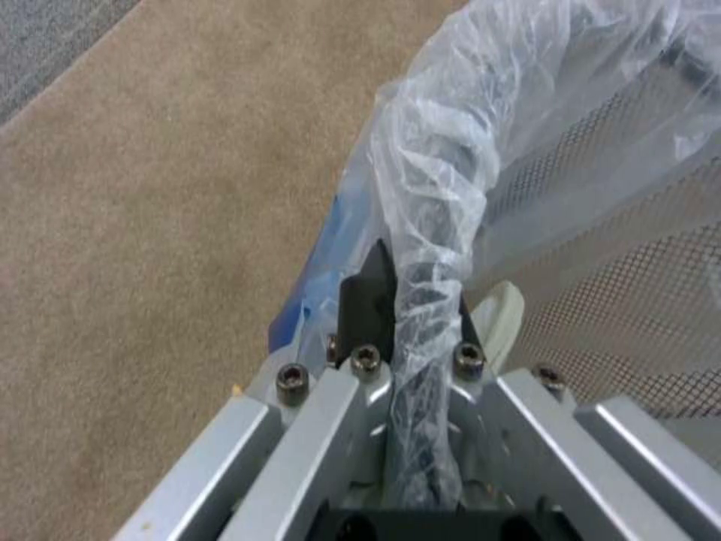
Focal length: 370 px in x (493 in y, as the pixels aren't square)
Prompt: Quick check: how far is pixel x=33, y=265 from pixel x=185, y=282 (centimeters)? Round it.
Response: Somewhere around 16 centimeters.

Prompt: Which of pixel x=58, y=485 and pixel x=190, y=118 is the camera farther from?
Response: The farther one is pixel x=190, y=118.

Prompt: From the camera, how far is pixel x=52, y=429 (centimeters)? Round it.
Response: Depth: 34 centimeters.

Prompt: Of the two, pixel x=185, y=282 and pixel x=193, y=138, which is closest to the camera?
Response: Pixel x=185, y=282, I think.

